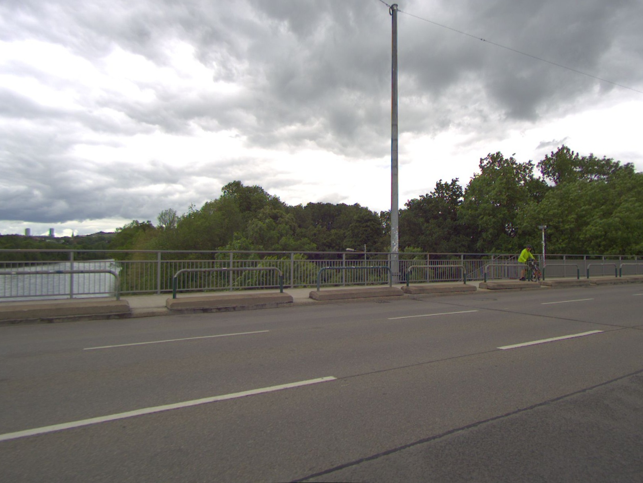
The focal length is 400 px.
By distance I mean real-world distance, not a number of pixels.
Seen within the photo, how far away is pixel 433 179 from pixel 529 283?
1587 inches

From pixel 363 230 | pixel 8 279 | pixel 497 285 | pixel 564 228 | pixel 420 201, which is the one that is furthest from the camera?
pixel 363 230

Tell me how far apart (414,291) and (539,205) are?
27.5m

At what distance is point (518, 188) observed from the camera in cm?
4674

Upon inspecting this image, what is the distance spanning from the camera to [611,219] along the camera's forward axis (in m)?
31.1

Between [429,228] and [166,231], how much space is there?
32891 millimetres

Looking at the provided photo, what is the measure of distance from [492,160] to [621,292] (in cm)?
3739

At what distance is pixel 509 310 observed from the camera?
9677mm

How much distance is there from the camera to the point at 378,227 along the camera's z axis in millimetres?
68485

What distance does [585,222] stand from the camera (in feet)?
107

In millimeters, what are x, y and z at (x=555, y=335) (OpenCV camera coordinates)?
(3930, 1512, 6646)

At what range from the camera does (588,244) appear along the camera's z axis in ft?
106

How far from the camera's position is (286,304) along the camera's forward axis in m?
10.7

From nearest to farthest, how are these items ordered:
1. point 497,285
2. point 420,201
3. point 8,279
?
1. point 8,279
2. point 497,285
3. point 420,201

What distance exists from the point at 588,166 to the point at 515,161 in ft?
32.3

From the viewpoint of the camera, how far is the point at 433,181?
181 feet

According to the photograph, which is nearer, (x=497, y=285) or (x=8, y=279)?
(x=8, y=279)

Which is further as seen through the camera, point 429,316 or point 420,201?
point 420,201

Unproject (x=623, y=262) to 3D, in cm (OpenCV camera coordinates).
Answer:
(2111, 140, 2767)

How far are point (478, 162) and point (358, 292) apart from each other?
43.4 metres

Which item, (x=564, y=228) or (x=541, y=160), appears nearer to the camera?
(x=564, y=228)

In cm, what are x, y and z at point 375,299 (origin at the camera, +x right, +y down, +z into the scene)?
(161, 166, 1174)

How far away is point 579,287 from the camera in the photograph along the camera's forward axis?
51.9ft
